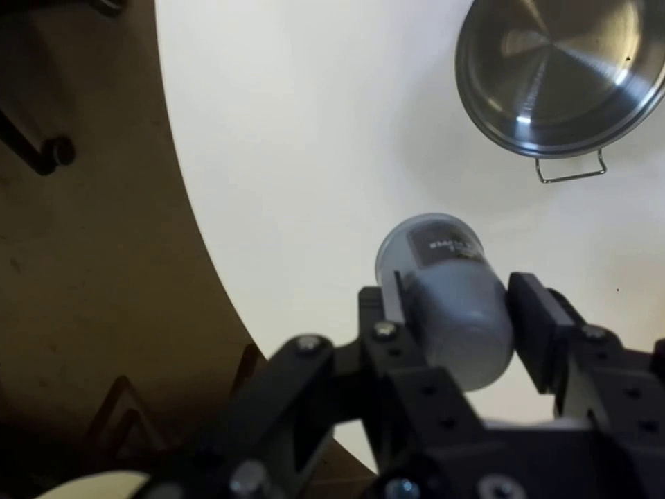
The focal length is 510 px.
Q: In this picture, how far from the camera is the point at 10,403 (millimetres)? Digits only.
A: 2089
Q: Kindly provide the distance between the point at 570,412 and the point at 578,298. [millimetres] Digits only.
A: 230
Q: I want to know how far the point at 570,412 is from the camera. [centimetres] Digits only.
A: 12
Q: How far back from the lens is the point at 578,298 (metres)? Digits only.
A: 0.33
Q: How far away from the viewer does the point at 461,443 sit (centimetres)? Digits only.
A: 8
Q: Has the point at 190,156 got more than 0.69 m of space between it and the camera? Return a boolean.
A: false
